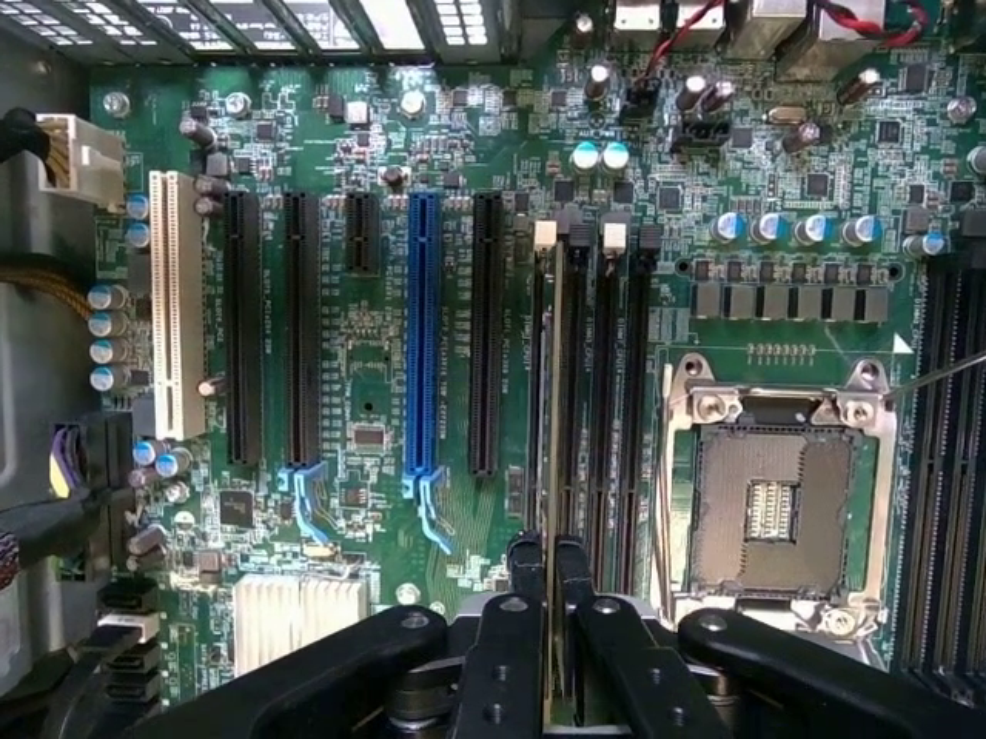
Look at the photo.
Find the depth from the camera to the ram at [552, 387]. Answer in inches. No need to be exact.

8 in

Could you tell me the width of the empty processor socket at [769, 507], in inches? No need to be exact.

2 in

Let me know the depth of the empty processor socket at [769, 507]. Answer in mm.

200 mm

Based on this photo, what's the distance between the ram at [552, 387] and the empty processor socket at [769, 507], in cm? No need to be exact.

8 cm

